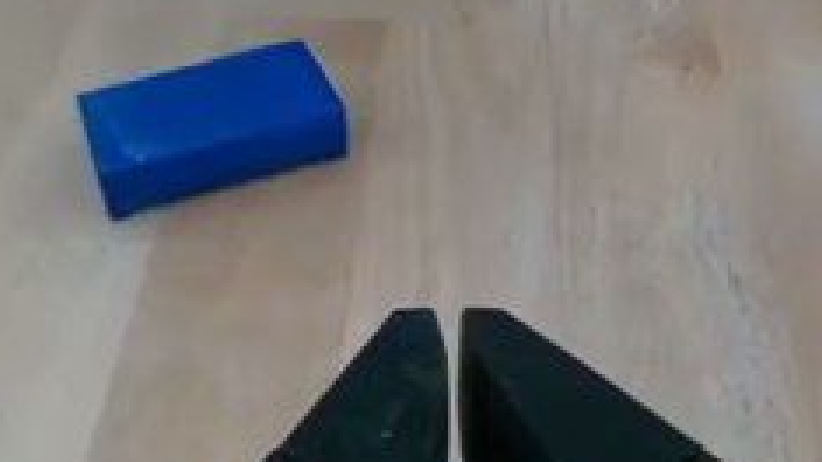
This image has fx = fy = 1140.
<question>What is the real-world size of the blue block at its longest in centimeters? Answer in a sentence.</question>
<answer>I make the blue block about 6.1 cm.</answer>
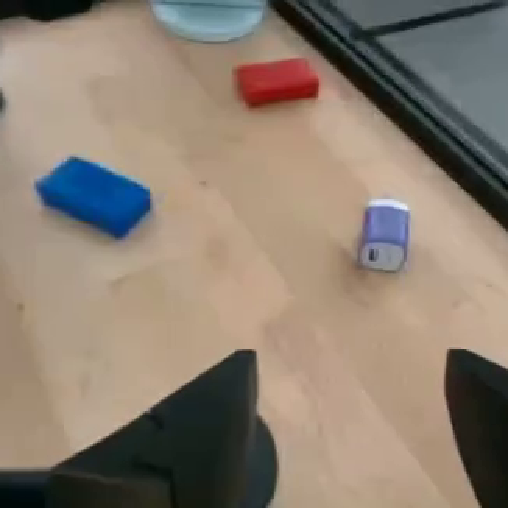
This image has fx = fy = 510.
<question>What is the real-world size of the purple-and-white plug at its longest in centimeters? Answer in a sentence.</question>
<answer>I make the purple-and-white plug about 4.3 cm.</answer>
